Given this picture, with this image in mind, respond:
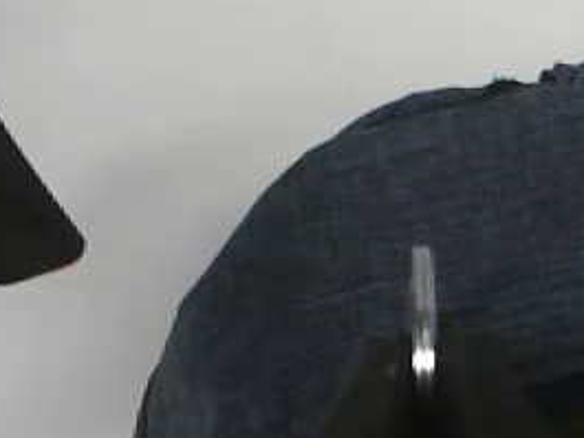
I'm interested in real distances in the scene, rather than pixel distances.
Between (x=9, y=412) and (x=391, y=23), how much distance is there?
21.8 centimetres

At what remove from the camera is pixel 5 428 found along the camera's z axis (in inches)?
13.70

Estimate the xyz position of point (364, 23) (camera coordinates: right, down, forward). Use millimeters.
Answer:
(30, -83, 454)

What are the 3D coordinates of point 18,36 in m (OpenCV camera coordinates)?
(-0.102, -0.070, 0.427)

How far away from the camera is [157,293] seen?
375mm

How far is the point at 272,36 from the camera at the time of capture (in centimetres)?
44.3

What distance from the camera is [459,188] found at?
0.190 metres

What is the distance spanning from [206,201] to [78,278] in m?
0.052

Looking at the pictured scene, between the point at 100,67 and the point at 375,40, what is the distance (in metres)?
0.111

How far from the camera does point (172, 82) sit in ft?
1.388

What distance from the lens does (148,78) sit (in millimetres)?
423

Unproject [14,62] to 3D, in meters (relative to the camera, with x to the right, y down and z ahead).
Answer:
(-0.102, -0.059, 0.420)

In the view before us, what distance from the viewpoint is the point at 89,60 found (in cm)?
42.4

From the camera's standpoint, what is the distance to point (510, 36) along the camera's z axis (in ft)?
1.507

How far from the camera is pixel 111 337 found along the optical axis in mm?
366

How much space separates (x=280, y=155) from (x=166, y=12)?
0.267 ft
